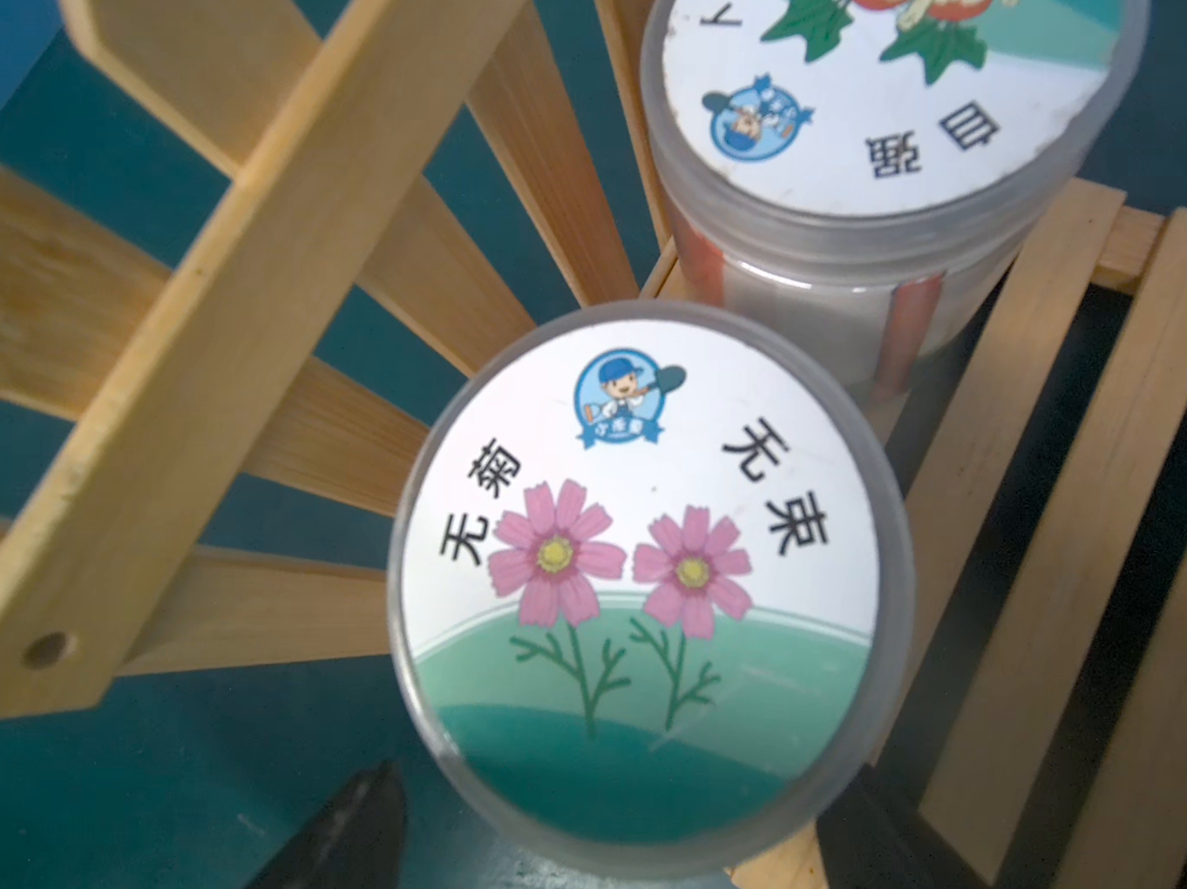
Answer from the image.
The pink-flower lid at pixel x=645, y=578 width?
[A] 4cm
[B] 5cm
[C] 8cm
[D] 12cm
C
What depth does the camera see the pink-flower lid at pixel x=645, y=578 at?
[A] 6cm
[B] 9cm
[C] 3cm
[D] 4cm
B
